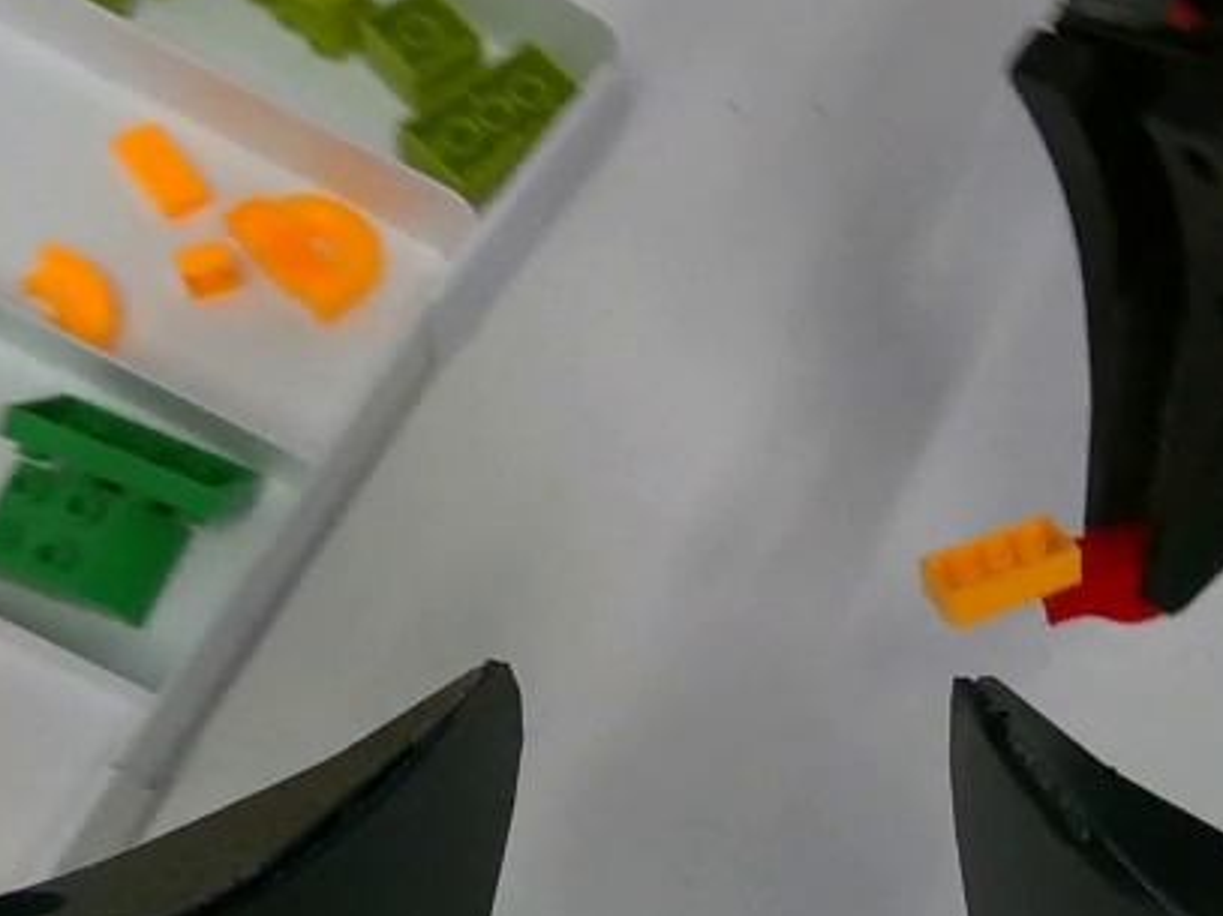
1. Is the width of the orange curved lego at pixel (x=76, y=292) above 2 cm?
yes
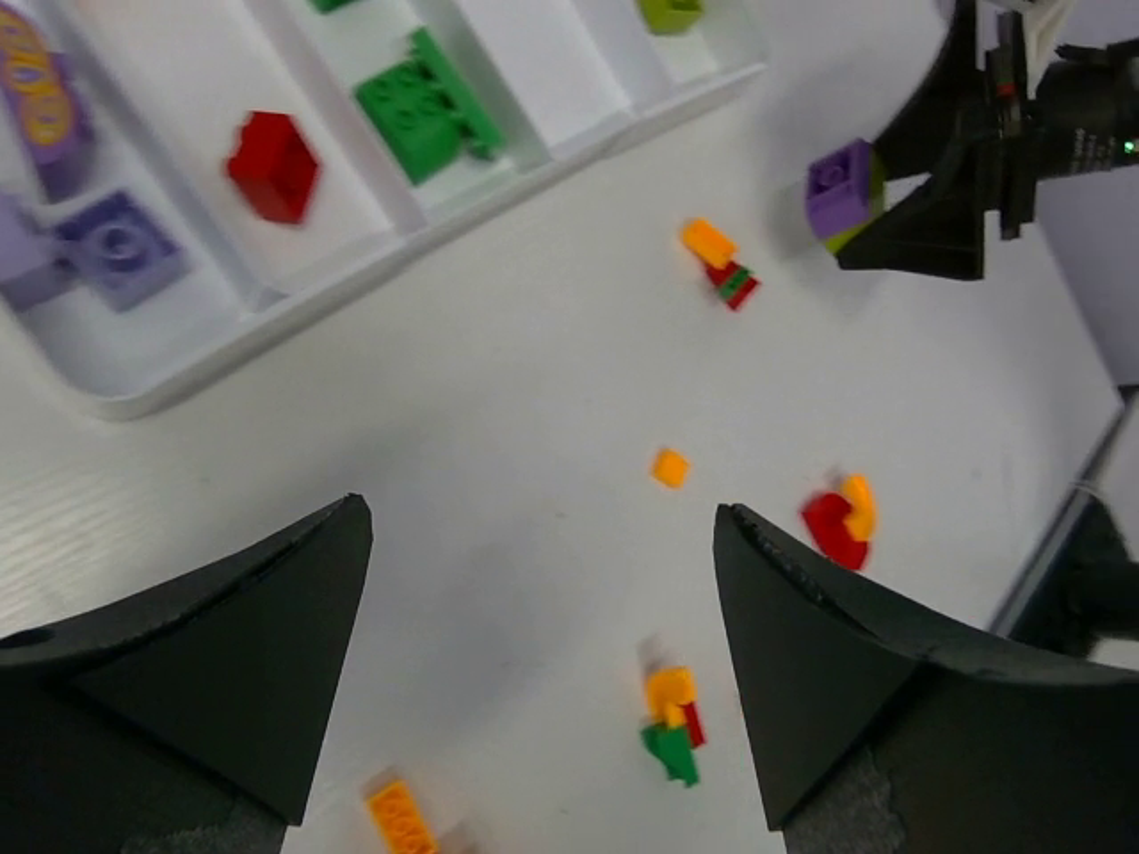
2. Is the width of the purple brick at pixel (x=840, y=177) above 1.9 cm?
yes
